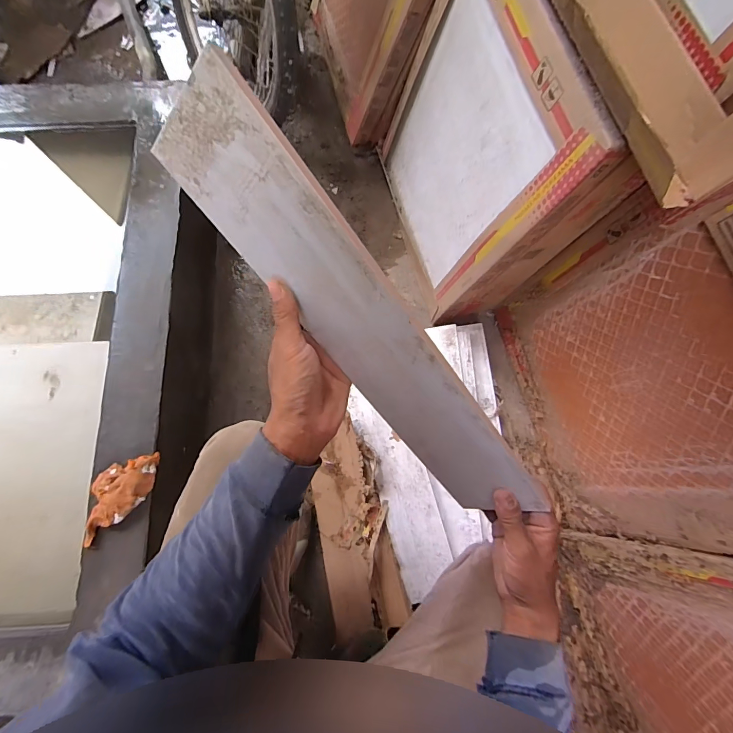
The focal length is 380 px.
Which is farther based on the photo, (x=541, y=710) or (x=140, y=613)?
(x=541, y=710)

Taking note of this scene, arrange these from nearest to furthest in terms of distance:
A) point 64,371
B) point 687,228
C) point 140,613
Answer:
point 140,613 → point 687,228 → point 64,371

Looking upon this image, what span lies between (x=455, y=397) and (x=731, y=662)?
0.61m

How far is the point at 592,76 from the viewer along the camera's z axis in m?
0.47

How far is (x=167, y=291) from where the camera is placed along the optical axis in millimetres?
741

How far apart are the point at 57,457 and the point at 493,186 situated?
3.213 ft

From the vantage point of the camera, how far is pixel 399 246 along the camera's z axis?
102.5 cm

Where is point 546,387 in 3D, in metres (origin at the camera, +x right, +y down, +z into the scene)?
(0.378, 0.044, 0.812)

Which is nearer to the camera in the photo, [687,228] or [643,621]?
[687,228]

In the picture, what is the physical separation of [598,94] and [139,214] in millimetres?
807

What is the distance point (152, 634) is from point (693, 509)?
2.273 ft

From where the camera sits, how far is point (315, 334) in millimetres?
370

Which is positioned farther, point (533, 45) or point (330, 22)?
point (330, 22)

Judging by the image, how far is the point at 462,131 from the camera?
707mm

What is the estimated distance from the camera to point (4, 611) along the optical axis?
682mm

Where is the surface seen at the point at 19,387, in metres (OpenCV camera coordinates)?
(-0.673, 0.039, 0.720)

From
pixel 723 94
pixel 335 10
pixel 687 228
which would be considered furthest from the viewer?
pixel 335 10

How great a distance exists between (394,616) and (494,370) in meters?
0.57

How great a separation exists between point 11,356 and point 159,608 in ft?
2.30

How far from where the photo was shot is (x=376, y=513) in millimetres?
799

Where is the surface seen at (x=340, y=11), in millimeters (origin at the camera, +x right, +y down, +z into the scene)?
(-72, -972, 1035)

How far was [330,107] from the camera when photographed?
1109 mm

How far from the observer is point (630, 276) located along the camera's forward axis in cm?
60.0
